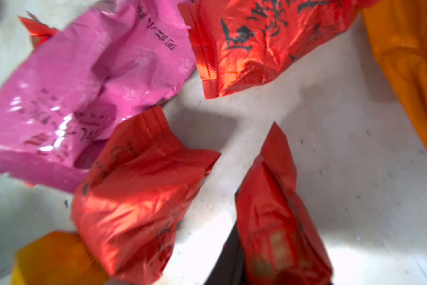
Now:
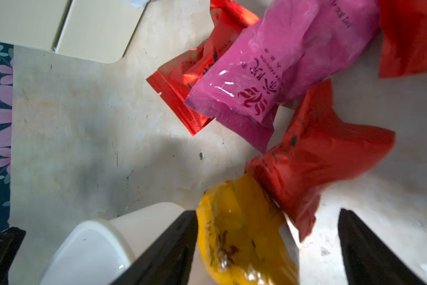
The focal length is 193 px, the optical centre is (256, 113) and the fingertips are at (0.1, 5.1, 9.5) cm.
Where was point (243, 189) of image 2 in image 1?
[38, 254]
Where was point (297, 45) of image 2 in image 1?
[85, 79]
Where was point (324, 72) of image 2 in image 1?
[148, 100]
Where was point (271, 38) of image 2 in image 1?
[50, 76]
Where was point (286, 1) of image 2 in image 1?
[67, 32]
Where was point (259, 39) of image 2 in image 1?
[32, 79]
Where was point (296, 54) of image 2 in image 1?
[87, 89]
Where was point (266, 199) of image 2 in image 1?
[87, 254]
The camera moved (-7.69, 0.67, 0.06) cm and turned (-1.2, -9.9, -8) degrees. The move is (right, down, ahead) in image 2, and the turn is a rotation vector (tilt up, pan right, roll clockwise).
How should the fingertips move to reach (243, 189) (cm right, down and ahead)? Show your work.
Match in image 1: (38, 254)
Lens distortion: small
Corrected for the turn = (38, 254) rotated by (1.2, 9.9, 8) degrees = (91, 202)
Parallax in x = 91 - 243 = -152 px
Pixels from centre = 91 - 256 = -165 px
Depth = (focal length × move right - pixels from centre × move ahead) / parallax = (193 × (-7.69) - (-165) × 0.06) / (-152) = (-1484.17 - (-9.9)) / (-152) = -1474.27 / (-152) = 9.7 cm
Right of the camera ≈ -0.6 cm
Down from the camera ≈ 3.5 cm
From the fingertips = (right, down, depth) - fingertips = (-0.6, 3.5, 9.7) - (0.1, 5.1, 9.5) = (-0.7, -1.6, 0.2) cm
Between the fingers? maybe
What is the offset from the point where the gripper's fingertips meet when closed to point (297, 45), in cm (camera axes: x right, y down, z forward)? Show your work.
Match in image 1: (85, 79)
Lens distortion: small
Corrected for the turn = (85, 79) rotated by (1.2, 9.9, 8) degrees = (142, 60)
Parallax in x = 142 - 297 = -155 px
Pixels from centre = 142 - 256 = -114 px
Depth = (focal length × move right - pixels from centre × move ahead) / parallax = (193 × (-7.69) - (-114) × 0.06) / (-155) = (-1484.17 - (-6.84)) / (-155) = -1477.33 / (-155) = 9.5 cm
Right of the camera ≈ 2.0 cm
Down from the camera ≈ -3.1 cm
From the fingertips = (right, down, depth) - fingertips = (2.0, -3.1, 9.5) - (0.1, 5.1, 9.5) = (1.9, -8.2, 0.0) cm
Between the fingers? no
